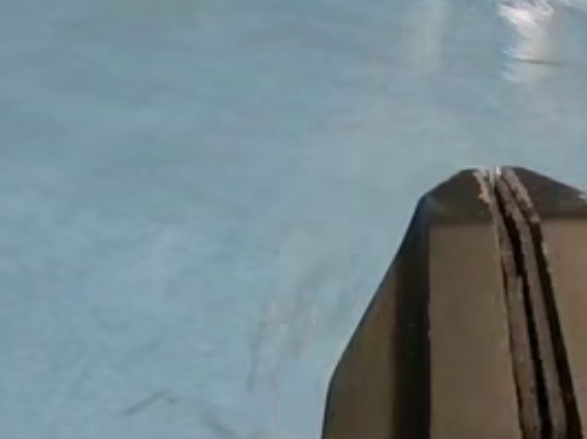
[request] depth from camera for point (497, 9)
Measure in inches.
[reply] 19.0 in
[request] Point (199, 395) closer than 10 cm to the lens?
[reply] no
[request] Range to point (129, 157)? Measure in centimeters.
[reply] 33.6 cm
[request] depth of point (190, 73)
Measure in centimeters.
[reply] 39.3 cm
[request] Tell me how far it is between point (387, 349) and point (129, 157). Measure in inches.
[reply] 10.7 in
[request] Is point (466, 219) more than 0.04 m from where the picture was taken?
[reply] yes
